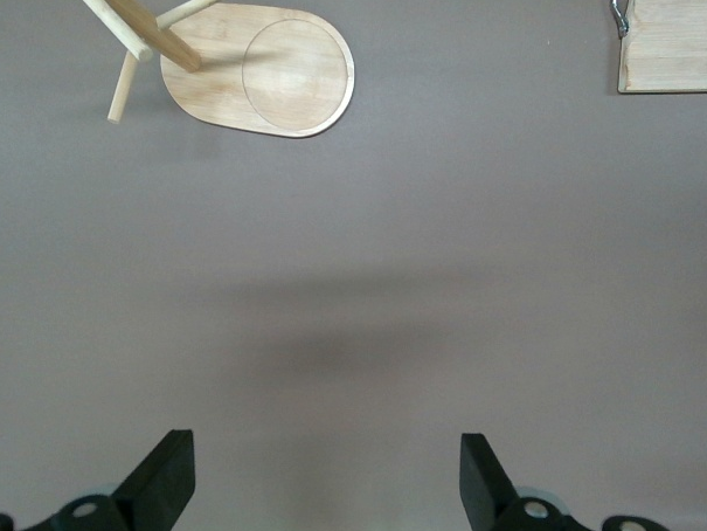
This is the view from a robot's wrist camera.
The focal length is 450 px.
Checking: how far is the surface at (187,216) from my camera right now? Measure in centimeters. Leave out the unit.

55.1

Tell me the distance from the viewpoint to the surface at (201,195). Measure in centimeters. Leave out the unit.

54.6

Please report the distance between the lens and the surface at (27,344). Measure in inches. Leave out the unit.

22.8

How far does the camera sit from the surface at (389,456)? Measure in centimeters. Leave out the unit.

61.8

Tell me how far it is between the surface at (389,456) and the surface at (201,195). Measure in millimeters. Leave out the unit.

423

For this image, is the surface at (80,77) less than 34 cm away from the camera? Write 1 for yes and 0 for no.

0

